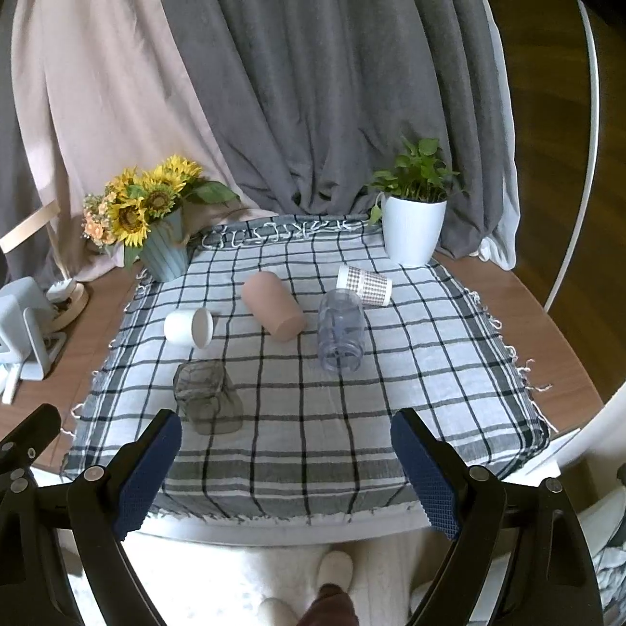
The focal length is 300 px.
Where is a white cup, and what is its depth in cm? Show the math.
Position in the image: (189, 328)
Opposite edges: (188, 309), (188, 347)
Span in the image = 347 - 309 = 38 px
Real span ~ 6.1 cm
Depth = focal length * real span / span in the image = 300 * 6.1 / 38 = 48.2 cm
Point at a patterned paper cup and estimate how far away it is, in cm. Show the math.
Position in the image: (364, 285)
Opposite edges: (336, 279), (391, 294)
Span in the image = sqrt((391 - 336)**2 + (294 - 279)**2) = 57 px
Real span ~ 9.7 cm
Depth = focal length * real span / span in the image = 300 * 9.7 / 57 = 51.1 cm
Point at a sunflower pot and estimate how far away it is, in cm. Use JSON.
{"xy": [166, 251], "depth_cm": 60.7}
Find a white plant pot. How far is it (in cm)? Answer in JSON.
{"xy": [412, 234], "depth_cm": 53.4}
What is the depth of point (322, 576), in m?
0.728
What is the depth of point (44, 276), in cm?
74.6
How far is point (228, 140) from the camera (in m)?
0.609
